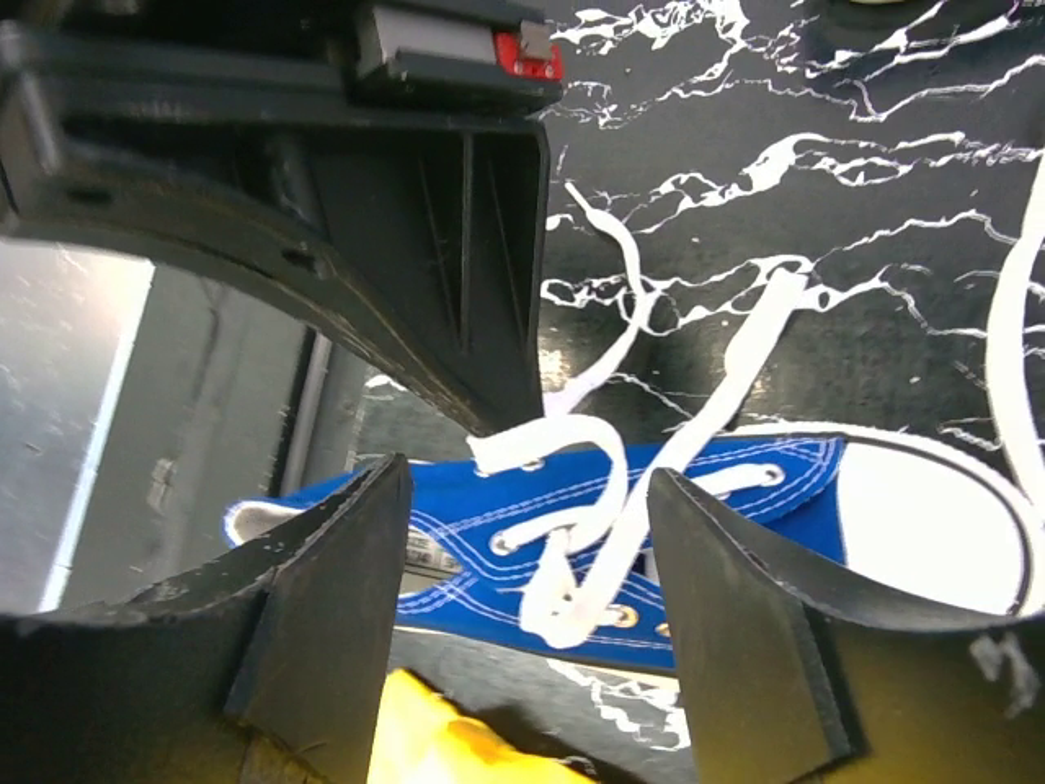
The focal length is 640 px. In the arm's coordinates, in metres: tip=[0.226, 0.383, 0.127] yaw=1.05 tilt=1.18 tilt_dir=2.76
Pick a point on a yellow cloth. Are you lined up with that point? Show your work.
Yellow cloth: pixel (469, 750)
Spot straight below the gripper: (577, 507)
Error right in the image: about -0.047 m
Error up in the image: about -0.077 m
Image right, in the arm's axes = (cos(yaw), sin(yaw)) = (cos(1.05), sin(1.05)) = (0.498, 0.867)
Image up, in the arm's axes = (-sin(yaw), cos(yaw)) = (-0.867, 0.498)
Move = error right * image right + error up * image up = -0.047 * (0.498, 0.867) + (-0.077) * (-0.867, 0.498) = (0.043, -0.079) m
New position = tip + move = (0.226, 0.383) + (0.043, -0.079) = (0.269, 0.304) m
Distance to move = sqrt(0.043^2 + (-0.079)^2) = 0.090 m
Lined up (within 0.02 m)? 0.090 >= 0.02, so no
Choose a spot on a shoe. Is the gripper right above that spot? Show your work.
Shoe: pixel (534, 534)
Spot straight below the gripper: (577, 507)
Error right in the image: about -0.014 m
Error up in the image: about -0.008 m
Image right, in the arm's axes = (cos(yaw), sin(yaw)) = (cos(1.05), sin(1.05)) = (0.498, 0.867)
Image up, in the arm's axes = (-sin(yaw), cos(yaw)) = (-0.867, 0.498)
Move = error right * image right + error up * image up = -0.014 * (0.498, 0.867) + (-0.008) * (-0.867, 0.498) = (0.000, -0.016) m
New position = tip + move = (0.226, 0.383) + (0.000, -0.016) = (0.226, 0.367) m
Distance to move = sqrt(0.000^2 + (-0.016)^2) = 0.016 m
Lined up (within 0.02 m)? 0.016 < 0.02, so yes
